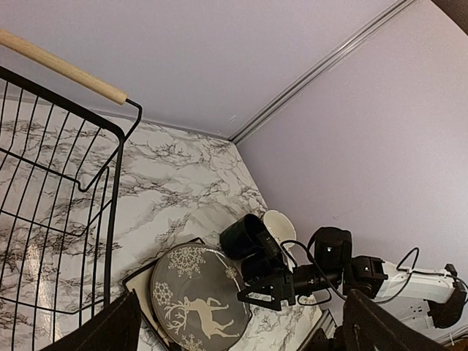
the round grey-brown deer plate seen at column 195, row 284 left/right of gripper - Left.
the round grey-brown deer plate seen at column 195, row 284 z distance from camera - 430 mm.
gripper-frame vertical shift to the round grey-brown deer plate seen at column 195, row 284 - Down 270 mm.
